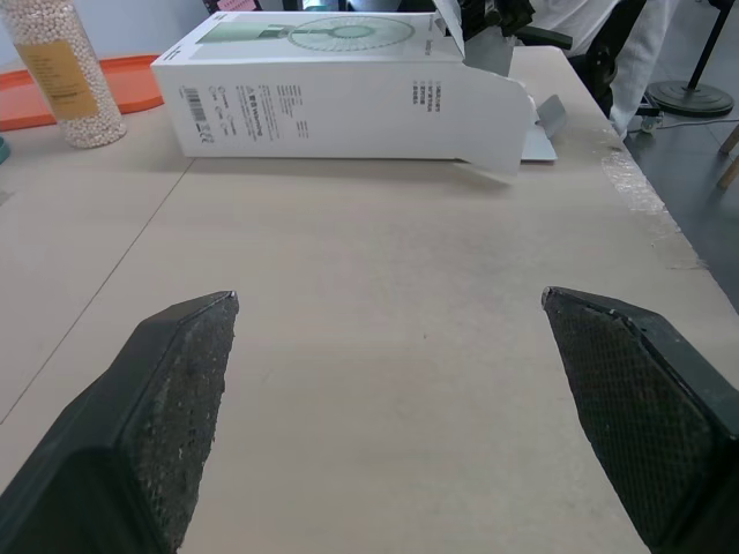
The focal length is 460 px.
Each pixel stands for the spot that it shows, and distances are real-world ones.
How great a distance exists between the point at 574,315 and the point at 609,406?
19 mm

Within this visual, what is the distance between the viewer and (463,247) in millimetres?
321

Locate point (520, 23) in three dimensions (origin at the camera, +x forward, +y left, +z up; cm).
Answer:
(36.6, -12.3, 20.5)

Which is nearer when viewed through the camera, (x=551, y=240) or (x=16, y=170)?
(x=551, y=240)

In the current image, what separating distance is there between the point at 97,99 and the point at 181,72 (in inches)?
4.06

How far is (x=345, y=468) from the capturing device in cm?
20.5

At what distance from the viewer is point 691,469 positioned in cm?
6.0

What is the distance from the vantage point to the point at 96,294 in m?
0.30

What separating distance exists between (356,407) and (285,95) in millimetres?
286

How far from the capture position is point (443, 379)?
9.38 inches

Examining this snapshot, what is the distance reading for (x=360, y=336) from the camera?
26.3 centimetres

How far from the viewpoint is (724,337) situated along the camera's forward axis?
253 mm

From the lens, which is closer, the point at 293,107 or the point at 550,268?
the point at 550,268

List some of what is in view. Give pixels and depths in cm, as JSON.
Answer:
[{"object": "box", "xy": [313, 88], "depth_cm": 38.8}]

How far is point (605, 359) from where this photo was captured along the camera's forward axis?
0.08m

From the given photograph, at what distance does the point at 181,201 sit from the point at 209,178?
0.135ft

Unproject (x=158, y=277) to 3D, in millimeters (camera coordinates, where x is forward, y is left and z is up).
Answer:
(312, 144, -1)
